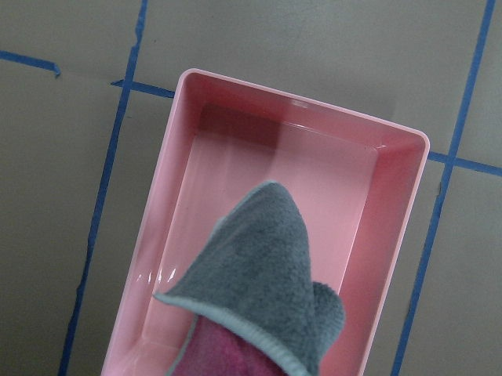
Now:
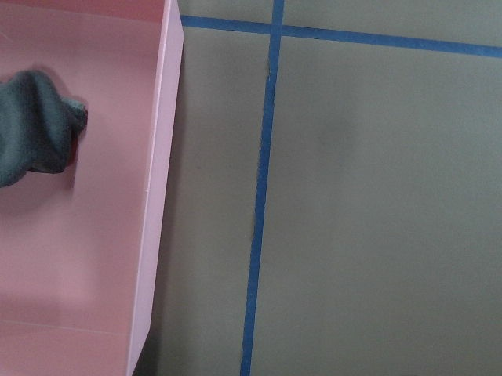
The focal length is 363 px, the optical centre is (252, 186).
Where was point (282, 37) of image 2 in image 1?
[454, 167]
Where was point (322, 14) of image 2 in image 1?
[488, 153]
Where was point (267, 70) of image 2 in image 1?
[438, 191]
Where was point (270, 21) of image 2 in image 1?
[446, 153]
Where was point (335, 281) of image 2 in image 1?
[464, 360]
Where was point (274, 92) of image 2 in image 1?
[441, 208]
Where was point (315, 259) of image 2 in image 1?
[452, 341]
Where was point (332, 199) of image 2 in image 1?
[472, 296]
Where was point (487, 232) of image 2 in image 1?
out of view
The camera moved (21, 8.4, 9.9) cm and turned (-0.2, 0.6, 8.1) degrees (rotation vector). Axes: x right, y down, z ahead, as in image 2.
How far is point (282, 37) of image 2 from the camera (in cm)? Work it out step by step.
In image 1: (454, 167)
Lens distortion: small
Without the rotation = (454, 167) rotated by (0.2, -0.6, -8.1) degrees = (444, 138)
Parallax in x = 444 - 282 = 162 px
Pixels from centre = 444 - 252 = 192 px
Depth = (focal length · move right - pixels from centre · move ahead) / parallax = (363 · 21 - 192 · 9.9) / 162 = (7623 - 1900.8) / 162 = 5722.2 / 162 = 35.3 cm
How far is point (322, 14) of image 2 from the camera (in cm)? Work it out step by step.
In image 1: (488, 153)
Lens distortion: small
Without the rotation = (488, 153) rotated by (0.2, -0.6, -8.1) degrees = (476, 119)
Parallax in x = 476 - 322 = 154 px
Pixels from centre = 476 - 252 = 224 px
Depth = (focal length · move right - pixels from centre · move ahead) / parallax = (363 · 21 - 224 · 9.9) / 154 = (7623 - 2217.6) / 154 = 5405.4 / 154 = 35.1 cm
